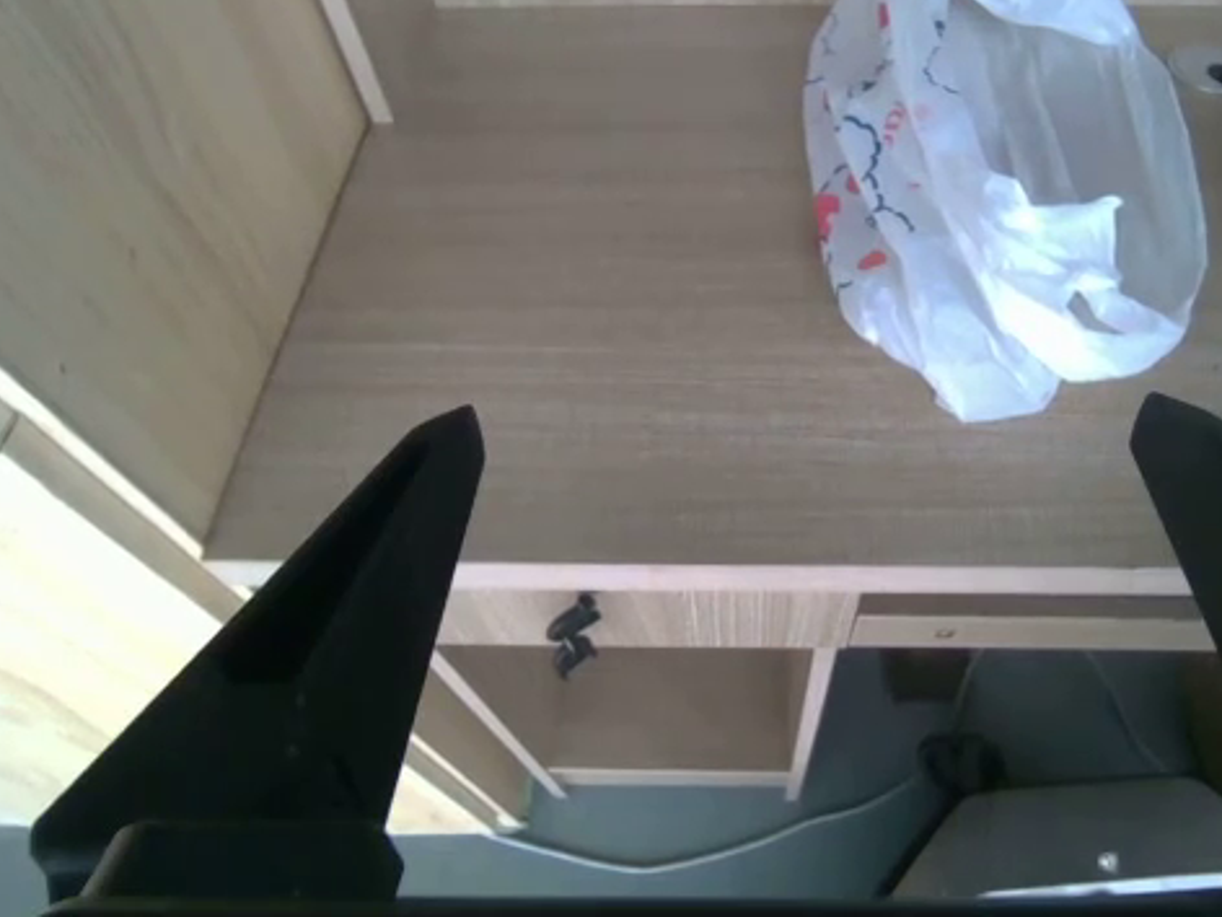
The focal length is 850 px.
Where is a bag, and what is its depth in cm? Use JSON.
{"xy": [998, 270], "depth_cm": 34.9}
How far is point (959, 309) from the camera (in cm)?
39.1
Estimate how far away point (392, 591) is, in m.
0.098
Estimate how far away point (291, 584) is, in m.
0.090
